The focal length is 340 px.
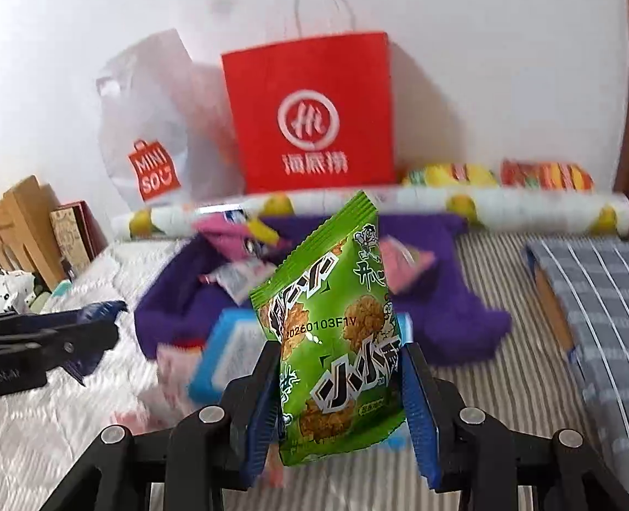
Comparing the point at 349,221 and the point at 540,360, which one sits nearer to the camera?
the point at 349,221

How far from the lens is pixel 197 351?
28.9 cm

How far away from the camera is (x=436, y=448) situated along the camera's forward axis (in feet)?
0.208

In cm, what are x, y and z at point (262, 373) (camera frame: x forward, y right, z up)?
(9.4, -1.6, -3.4)

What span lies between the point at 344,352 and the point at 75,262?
1.005 meters

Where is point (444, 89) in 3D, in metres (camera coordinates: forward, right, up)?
(0.473, 0.206, 0.274)

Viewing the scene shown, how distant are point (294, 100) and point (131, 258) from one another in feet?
1.180

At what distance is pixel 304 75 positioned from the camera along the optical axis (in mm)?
402

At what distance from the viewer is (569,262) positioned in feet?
0.979

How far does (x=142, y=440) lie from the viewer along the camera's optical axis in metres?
0.069

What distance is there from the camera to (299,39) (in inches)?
14.80

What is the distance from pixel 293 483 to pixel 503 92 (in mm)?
600

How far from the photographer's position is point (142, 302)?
336 mm

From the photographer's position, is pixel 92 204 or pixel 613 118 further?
pixel 92 204

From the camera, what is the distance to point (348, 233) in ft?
0.352

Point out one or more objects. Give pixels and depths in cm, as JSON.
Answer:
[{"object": "green snack packet", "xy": [336, 330], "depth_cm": 9.7}]

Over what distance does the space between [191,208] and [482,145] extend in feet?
1.623

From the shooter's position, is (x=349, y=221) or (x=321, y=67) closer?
(x=349, y=221)
